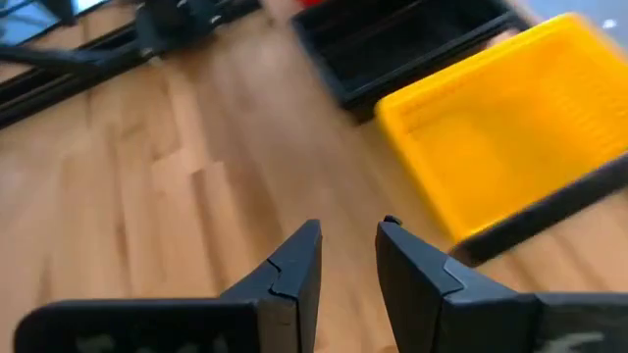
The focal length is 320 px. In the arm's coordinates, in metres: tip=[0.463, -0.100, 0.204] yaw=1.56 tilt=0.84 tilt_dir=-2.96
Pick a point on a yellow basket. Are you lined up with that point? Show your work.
Yellow basket: pixel (506, 126)
Going straight down, the gripper lands at: (381, 296)
Offset right in the picture ~ 0.129 m
Offset up in the picture ~ 0.142 m
Picture right, in the arm's axes = (cos(yaw), sin(yaw)) = (cos(1.56), sin(1.56)) = (0.011, 1.000)
Picture up, in the arm's axes = (-sin(yaw), cos(yaw)) = (-1.000, 0.011)
Move = offset right * picture right + offset up * picture up = 0.129 * (0.011, 1.000) + 0.142 * (-1.000, 0.011) = (-0.141, 0.131) m
Target = tip + move = (0.463, -0.100) + (-0.141, 0.131) = (0.322, 0.031) m
Length of the move = sqrt((-0.141)**2 + 0.131**2) = 0.192 m
Lined up (within 0.02 m)? 0.192 >= 0.02, so no
